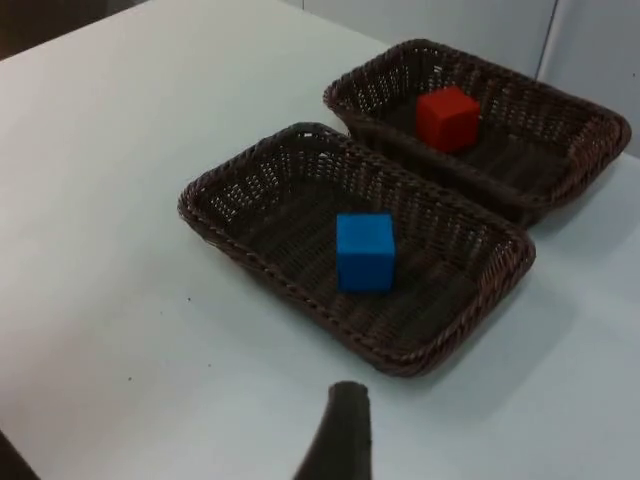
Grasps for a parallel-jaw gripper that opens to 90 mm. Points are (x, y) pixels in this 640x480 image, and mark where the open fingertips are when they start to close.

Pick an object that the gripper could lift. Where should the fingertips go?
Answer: [[325, 258], [402, 257]]

